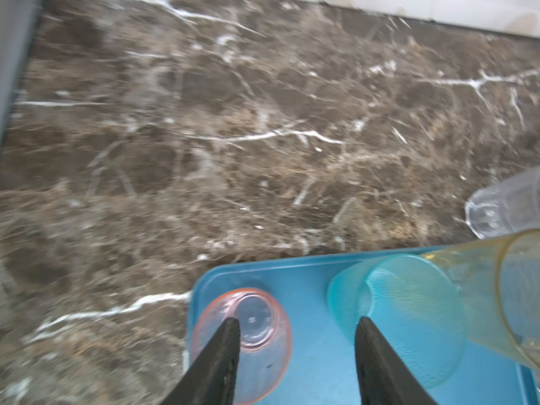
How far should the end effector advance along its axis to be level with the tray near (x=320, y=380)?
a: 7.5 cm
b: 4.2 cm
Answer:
a
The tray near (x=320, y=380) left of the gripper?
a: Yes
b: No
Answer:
b
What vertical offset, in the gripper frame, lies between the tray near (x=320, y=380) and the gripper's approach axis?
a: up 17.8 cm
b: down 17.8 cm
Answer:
b
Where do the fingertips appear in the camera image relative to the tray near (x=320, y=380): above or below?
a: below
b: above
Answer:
b
